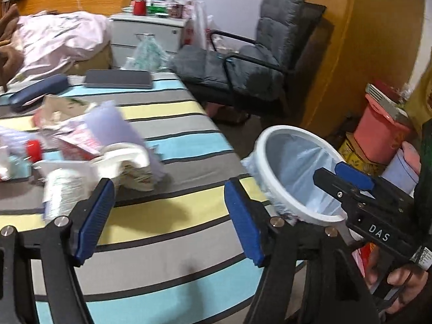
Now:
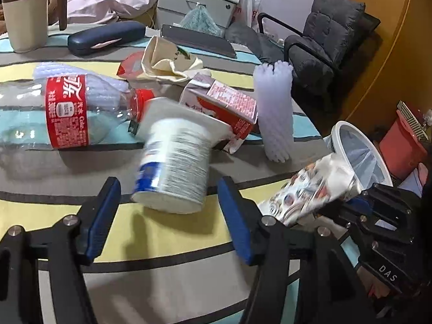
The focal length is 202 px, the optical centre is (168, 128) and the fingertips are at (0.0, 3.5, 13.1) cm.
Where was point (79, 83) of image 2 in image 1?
out of view
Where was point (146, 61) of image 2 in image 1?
[46, 116]
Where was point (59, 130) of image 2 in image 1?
out of view
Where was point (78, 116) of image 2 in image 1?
out of view
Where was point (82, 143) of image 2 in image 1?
[0, 179]
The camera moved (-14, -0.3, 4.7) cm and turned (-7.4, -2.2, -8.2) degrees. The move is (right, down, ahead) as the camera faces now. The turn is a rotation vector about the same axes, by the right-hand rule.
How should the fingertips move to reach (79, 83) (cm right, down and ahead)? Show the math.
In image 1: out of view, so can't triangulate
Depth by eye ≈ 13.7 cm
Right of the camera ≈ -6.6 cm
Down from the camera ≈ -3.3 cm
From the fingertips = (right, down, depth) - fingertips = (-6.6, -3.3, 13.7) - (0.0, 3.5, 13.1) = (-6.6, -6.8, 0.6) cm
If I closed now, would that point be between the fingertips? no
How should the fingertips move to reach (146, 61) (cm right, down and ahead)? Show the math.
In image 1: (46, 116)
Lens distortion: too large to triangulate
Depth by eye ≈ 21.2 cm
Right of the camera ≈ -2.4 cm
Down from the camera ≈ -7.2 cm
From the fingertips = (right, down, depth) - fingertips = (-2.4, -7.2, 21.2) - (0.0, 3.5, 13.1) = (-2.4, -10.7, 8.1) cm
If I closed now, would that point be between the fingertips? no
